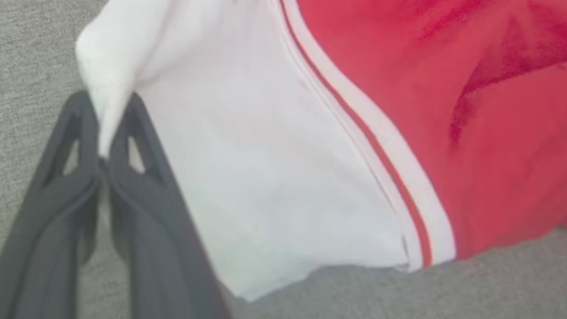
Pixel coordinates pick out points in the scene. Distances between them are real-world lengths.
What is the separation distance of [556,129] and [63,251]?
0.20 meters

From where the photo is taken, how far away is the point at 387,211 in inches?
7.59

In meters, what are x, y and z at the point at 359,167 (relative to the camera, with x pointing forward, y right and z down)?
(0.192, 0.024, 0.002)

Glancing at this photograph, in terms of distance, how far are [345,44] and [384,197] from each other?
60 millimetres

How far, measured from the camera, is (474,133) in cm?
21.6

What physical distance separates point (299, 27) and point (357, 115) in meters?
0.04

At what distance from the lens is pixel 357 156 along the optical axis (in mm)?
194

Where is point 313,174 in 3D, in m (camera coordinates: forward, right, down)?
(0.181, 0.009, 0.005)

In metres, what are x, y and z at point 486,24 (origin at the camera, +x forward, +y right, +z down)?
(0.236, 0.081, -0.056)

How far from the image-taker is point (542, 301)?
23.2 cm

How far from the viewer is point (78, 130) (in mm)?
87

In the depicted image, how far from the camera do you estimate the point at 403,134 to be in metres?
0.20

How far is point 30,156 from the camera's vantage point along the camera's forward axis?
0.17 metres

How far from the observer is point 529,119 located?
223 millimetres

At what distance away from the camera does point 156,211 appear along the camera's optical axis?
0.244 feet
